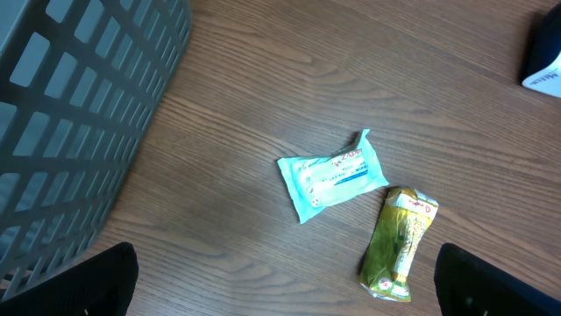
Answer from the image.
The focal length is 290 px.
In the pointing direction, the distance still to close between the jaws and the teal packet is nine inches.
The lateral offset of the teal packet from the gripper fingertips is two inches to the right.
